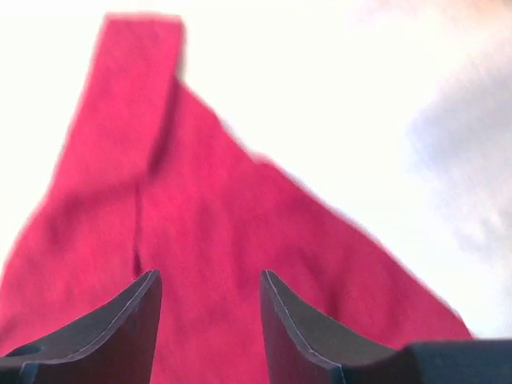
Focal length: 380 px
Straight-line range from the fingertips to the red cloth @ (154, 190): 111 mm.
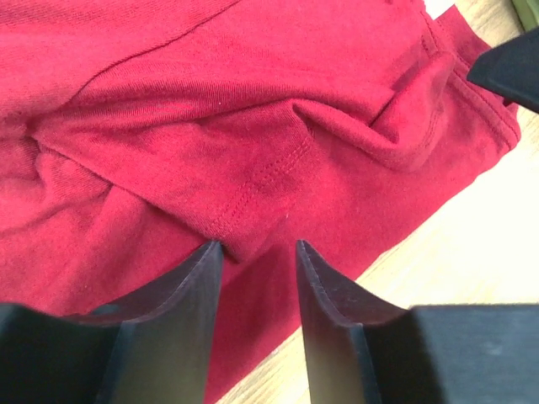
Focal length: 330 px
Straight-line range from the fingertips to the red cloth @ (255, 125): 55 mm.
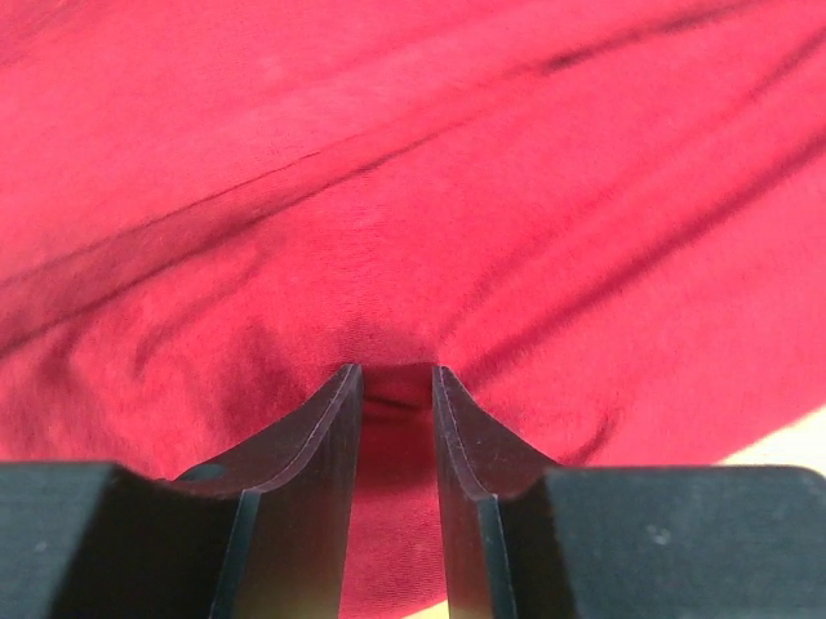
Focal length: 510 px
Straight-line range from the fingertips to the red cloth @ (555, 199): 76 mm.
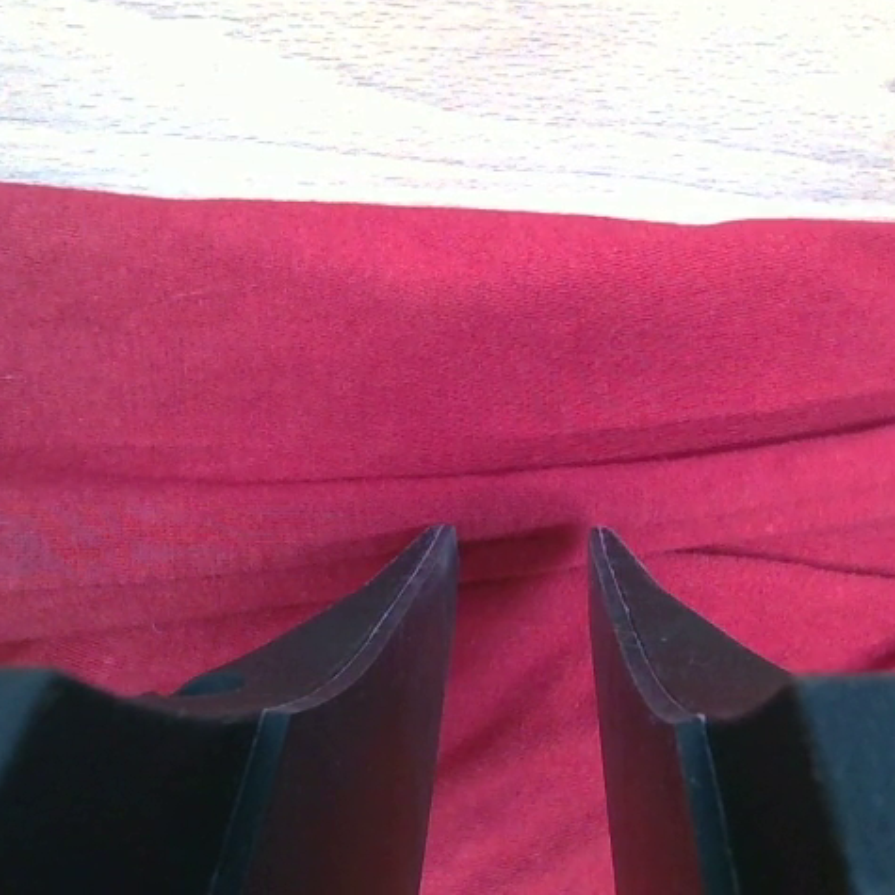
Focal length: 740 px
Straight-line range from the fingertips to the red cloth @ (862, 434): 98 mm.
